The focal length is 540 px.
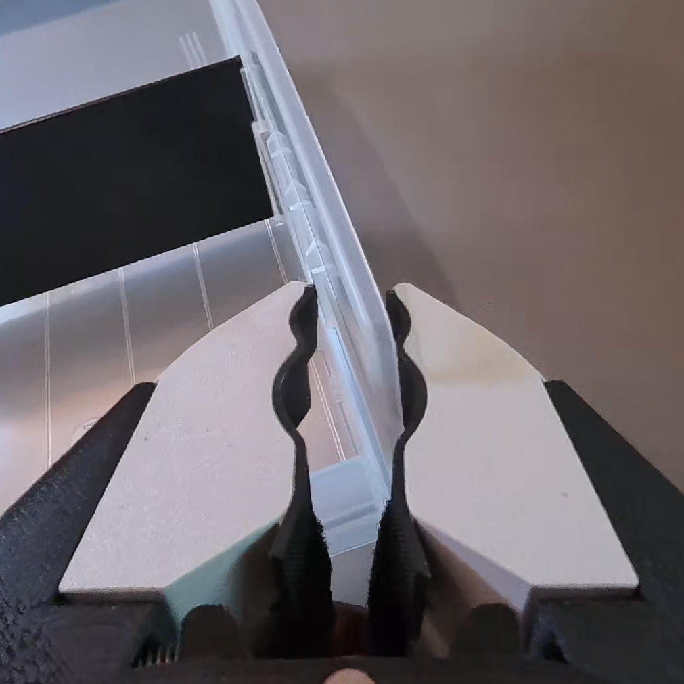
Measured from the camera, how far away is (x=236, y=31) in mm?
190

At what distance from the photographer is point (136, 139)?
194 millimetres

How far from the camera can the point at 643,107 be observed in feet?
0.818

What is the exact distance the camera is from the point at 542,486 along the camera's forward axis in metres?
0.075

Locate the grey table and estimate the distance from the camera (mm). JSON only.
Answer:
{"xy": [654, 172], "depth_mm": 229}

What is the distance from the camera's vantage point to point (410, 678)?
52 millimetres

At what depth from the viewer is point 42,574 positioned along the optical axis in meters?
0.066

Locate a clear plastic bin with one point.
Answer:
(295, 166)

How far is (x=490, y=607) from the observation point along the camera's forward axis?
60 mm

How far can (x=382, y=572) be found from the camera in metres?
0.167
